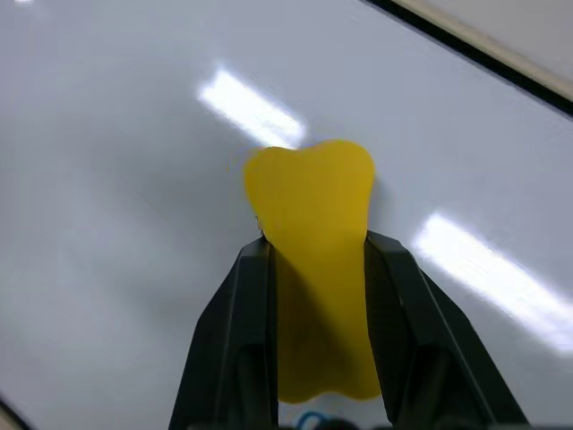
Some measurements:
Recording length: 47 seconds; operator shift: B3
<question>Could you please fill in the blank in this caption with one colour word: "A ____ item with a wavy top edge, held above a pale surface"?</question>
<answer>Yellow</answer>
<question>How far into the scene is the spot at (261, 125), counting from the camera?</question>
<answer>It's 12.0 centimeters away.</answer>
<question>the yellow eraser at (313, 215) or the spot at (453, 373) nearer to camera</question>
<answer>The spot at (453, 373) is in front.</answer>
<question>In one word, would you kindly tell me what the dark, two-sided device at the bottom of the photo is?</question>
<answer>Gripper</answer>
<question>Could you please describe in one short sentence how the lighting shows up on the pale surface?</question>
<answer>Bright, elongated white reflections of light appear on the surface.</answer>
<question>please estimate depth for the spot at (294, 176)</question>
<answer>I'd say 9.2 centimeters.</answer>
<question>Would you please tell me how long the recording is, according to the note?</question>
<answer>47 seconds</answer>
